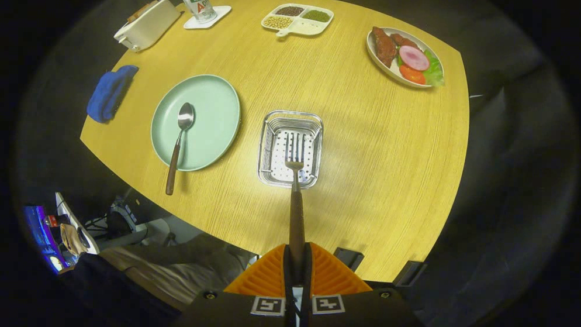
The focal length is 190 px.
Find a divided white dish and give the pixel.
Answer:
[298, 19]

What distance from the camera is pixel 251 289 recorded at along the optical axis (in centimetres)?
7.8

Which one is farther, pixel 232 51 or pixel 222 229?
pixel 232 51

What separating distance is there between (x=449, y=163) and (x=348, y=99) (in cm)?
27.1

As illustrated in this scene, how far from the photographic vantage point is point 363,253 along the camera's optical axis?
30.9 cm

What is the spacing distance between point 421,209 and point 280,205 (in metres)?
0.280

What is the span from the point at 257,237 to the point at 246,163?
156 millimetres

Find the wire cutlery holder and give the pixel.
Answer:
(290,149)

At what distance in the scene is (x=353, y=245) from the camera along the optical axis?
1.021ft

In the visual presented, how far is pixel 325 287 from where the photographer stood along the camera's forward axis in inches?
3.15

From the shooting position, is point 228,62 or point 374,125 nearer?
point 374,125

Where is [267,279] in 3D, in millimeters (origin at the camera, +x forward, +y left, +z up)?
(88, 13, -75)

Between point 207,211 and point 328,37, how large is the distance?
20.09 inches

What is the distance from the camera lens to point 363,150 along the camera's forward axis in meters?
0.325

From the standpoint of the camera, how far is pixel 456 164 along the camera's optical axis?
30.9cm

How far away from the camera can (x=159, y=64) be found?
375 millimetres

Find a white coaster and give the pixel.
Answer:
(221, 12)

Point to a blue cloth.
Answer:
[109, 92]

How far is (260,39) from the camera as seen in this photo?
1.185 feet

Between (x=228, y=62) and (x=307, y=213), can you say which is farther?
(x=228, y=62)

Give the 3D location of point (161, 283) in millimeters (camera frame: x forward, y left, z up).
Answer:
(254, 280, -287)

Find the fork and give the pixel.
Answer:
[295,186]

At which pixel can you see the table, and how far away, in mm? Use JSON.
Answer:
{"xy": [371, 175], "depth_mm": 320}
